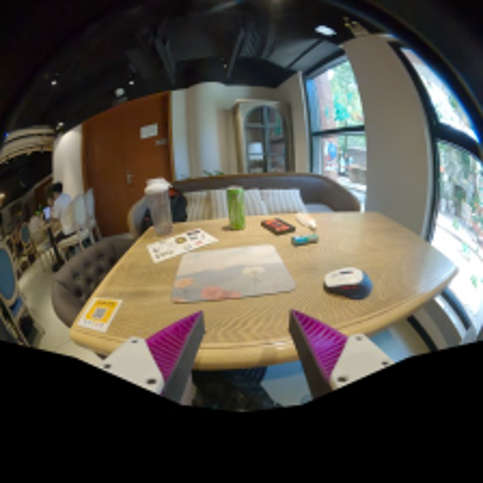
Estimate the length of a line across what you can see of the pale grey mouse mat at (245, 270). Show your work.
Physical size ≈ 26.0 cm
Edges: (175, 278), (285, 267)
Apparent size = √((285 - 175)² + (278 - 267)²) = 111 px
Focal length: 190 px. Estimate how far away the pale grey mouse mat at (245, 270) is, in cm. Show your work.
Distance = focal length × physical size / apparent size = 190 × 26.0 / 111 = 44.5 cm
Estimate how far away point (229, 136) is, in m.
2.717
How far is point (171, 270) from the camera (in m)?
0.459
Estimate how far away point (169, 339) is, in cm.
10.3
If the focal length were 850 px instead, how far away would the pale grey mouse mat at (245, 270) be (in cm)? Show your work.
Distance = focal length × physical size / apparent size = 850 × 26.0 / 111 = 199.1 cm
